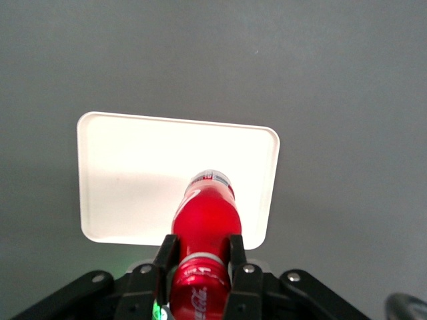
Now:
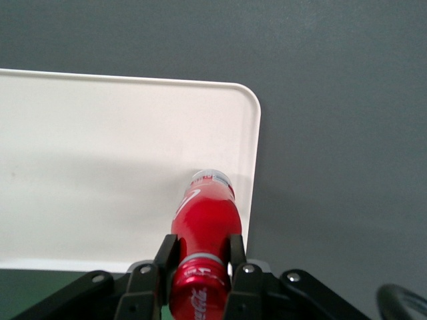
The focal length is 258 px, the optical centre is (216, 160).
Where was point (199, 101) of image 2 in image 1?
[240, 137]
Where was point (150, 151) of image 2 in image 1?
[208, 167]
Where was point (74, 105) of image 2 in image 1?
[163, 137]
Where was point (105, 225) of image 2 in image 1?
[174, 214]
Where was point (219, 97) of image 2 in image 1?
[253, 135]
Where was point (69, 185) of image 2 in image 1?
[153, 187]
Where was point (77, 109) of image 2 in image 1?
[165, 140]
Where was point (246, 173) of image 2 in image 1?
[266, 182]
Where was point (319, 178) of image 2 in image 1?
[311, 186]
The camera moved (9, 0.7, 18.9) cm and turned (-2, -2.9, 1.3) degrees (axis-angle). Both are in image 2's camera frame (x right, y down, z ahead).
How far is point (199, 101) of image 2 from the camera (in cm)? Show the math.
In image 1: (240, 137)
Lens distortion: small
With the camera's turn undone = (240, 137) rotated by (2, 2.9, -1.3) degrees = (253, 127)
Disparity in x = 253 - 199 = 54 px
Pixels from centre = 253 - 216 = 37 px
Depth = (focal length × move right - pixels from centre × move ahead) / disparity = (258 × 9 - 37 × 18.9) / 54 = (2322 - 699.3) / 54 = 1622.7 / 54 = 30.1 cm
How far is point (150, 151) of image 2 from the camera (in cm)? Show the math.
In image 1: (208, 167)
Lens distortion: small
With the camera's turn undone = (208, 167) rotated by (2, 2.9, -1.3) degrees = (221, 158)
Disparity in x = 221 - 150 = 71 px
Pixels from centre = 221 - 216 = 5 px
Depth = (focal length × move right - pixels from centre × move ahead) / disparity = (258 × 9 - 5 × 18.9) / 71 = (2322 - 94.5) / 71 = 2227.5 / 71 = 31.4 cm
